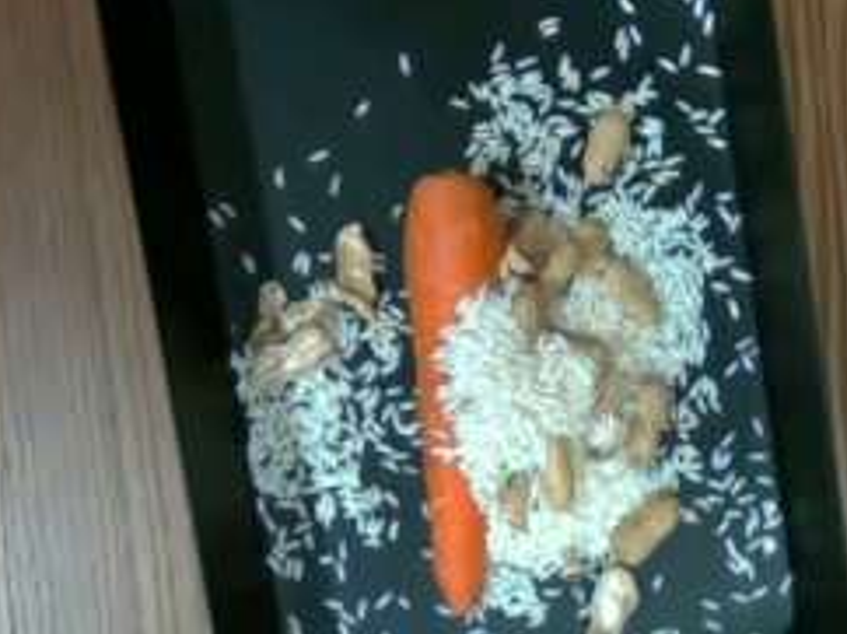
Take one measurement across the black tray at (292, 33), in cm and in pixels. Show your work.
True size ≈ 20.4 cm
Edges: (163, 331), (801, 240)
Size in pixels = sqrt((801 - 163)^2 + (331 - 240)^2) = 644 px
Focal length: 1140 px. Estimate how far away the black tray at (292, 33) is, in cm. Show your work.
Distance = focal length * true size / size in pixels = 1140 * 20.4 / 644 = 36.1 cm
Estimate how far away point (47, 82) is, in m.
0.355
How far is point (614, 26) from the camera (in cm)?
35.3
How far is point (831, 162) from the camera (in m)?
0.365
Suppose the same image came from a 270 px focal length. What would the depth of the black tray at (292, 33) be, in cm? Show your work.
Distance = focal length * true size / size in pixels = 270 * 20.4 / 644 = 8.6 cm
